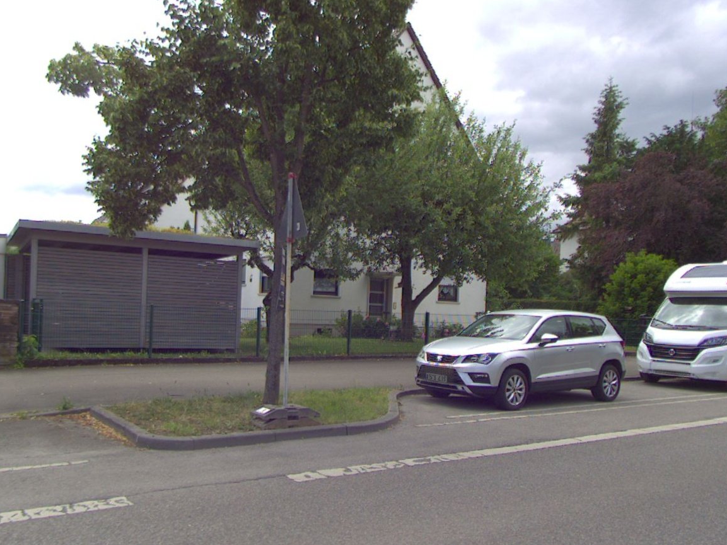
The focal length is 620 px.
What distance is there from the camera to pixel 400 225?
57.2ft

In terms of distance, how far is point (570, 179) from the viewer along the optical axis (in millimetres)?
34118

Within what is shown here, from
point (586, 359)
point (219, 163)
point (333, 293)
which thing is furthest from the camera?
point (333, 293)

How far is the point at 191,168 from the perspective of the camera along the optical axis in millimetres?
8297

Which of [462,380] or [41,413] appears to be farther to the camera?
[462,380]

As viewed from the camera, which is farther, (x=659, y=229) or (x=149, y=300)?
(x=659, y=229)

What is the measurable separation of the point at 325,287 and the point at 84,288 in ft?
38.4

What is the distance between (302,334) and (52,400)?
12.5 metres

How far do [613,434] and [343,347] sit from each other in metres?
8.41

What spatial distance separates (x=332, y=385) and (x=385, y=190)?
7615 mm

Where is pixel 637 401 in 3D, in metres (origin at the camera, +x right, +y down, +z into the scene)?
(4.68, 2.17, 11.45)

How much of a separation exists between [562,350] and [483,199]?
28.4 ft

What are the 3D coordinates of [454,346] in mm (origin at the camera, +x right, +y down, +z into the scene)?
(1465, 1174, 10473)

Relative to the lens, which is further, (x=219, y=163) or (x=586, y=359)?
(x=586, y=359)

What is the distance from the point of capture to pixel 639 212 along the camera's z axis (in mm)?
30812

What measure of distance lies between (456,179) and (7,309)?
462 inches

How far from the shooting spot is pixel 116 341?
13.4 meters

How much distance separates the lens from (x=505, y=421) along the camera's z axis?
8.68 m

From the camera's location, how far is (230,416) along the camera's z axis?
24.5ft

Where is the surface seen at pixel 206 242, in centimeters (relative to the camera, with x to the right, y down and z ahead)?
(-380, -70, 1465)

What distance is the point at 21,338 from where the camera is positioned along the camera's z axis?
10.9 metres

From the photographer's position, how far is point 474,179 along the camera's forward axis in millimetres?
18754

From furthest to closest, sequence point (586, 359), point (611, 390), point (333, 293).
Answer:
point (333, 293)
point (611, 390)
point (586, 359)
